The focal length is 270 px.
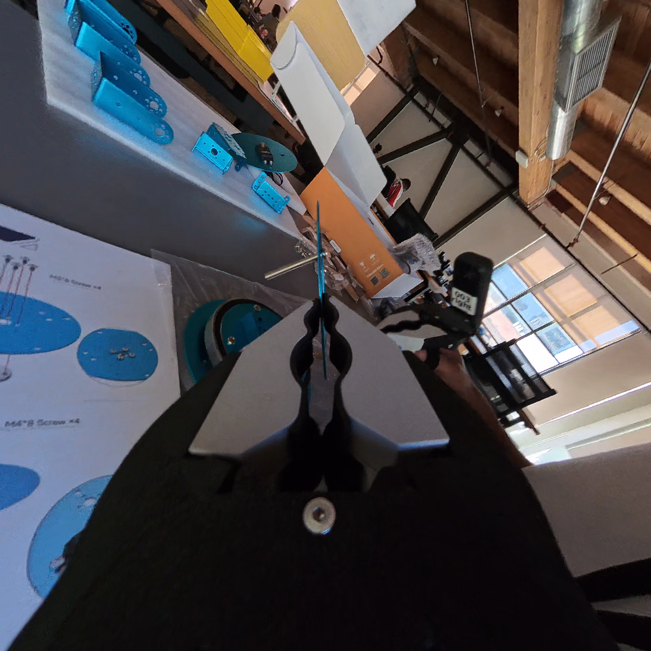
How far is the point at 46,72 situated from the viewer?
0.224 m

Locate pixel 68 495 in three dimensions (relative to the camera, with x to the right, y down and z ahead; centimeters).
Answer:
(-9.9, 6.5, 10.5)

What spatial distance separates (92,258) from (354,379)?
0.593ft

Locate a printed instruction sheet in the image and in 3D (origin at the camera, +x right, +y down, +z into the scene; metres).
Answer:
(70,352), at (-0.122, 0.013, 0.131)

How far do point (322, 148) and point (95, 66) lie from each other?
16.16 inches

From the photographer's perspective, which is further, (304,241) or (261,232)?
(304,241)

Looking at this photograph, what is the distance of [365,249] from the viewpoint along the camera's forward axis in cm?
55.9

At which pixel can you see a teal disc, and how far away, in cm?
(264,151), 44.8 cm

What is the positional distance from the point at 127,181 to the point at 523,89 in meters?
4.891

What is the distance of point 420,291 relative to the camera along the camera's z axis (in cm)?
287.4

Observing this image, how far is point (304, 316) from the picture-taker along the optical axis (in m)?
0.115

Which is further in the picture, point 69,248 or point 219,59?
point 219,59

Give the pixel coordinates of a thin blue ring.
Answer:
(319, 253)

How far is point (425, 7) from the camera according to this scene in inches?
193.01

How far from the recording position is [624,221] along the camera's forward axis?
4015 millimetres

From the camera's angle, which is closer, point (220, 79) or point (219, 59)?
point (219, 59)

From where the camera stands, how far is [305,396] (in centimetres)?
7.9

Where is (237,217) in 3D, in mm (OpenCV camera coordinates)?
(-109, -133, 339)

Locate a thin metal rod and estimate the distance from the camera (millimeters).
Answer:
(289,268), 315 millimeters

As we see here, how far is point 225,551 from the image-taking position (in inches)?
1.78

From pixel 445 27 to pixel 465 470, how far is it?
23.799ft
